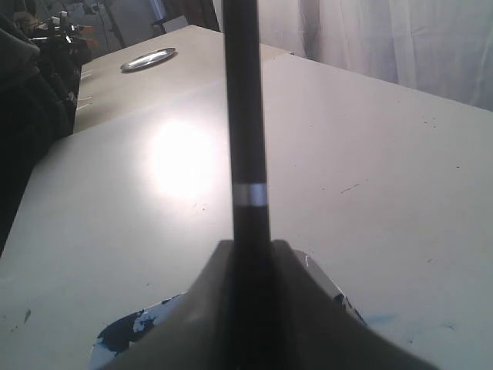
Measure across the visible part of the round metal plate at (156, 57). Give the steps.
Physical span ≈ 23.9 cm
Edge pixels: (122, 70), (175, 50)
Apparent span = √((175 - 122)² + (70 - 50)²) = 57 px
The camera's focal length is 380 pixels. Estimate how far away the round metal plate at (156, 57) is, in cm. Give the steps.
Distance from the camera = focal length × physical span / apparent span = 380 × 23.9 / 57 = 159.3 cm
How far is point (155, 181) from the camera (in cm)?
66.3
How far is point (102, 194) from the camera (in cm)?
67.8
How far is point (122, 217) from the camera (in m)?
0.59
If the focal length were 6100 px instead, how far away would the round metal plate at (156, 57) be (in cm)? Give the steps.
Distance from the camera = focal length × physical span / apparent span = 6100 × 23.9 / 57 = 2557.7 cm
